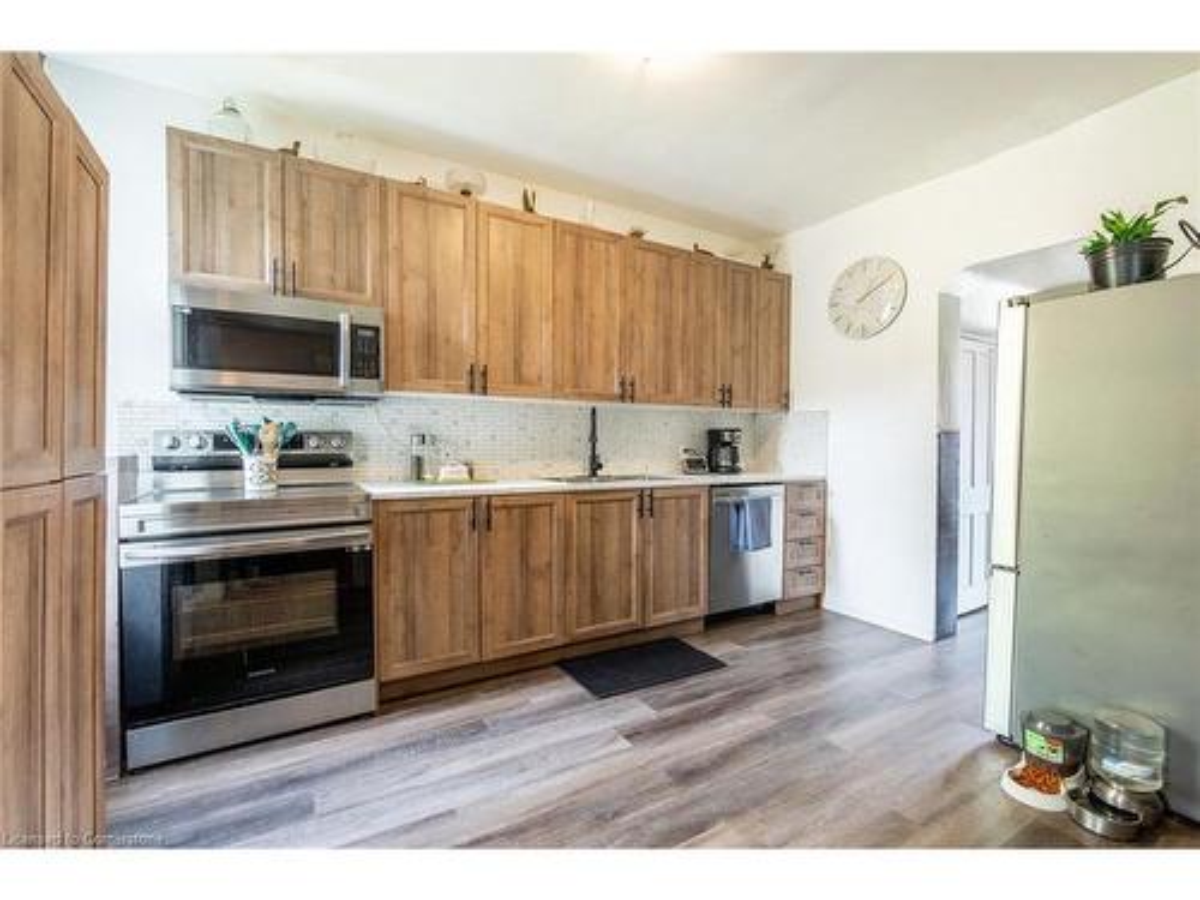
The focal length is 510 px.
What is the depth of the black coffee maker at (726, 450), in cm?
375.2
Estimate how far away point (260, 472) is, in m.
2.205
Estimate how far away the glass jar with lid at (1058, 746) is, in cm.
167.5
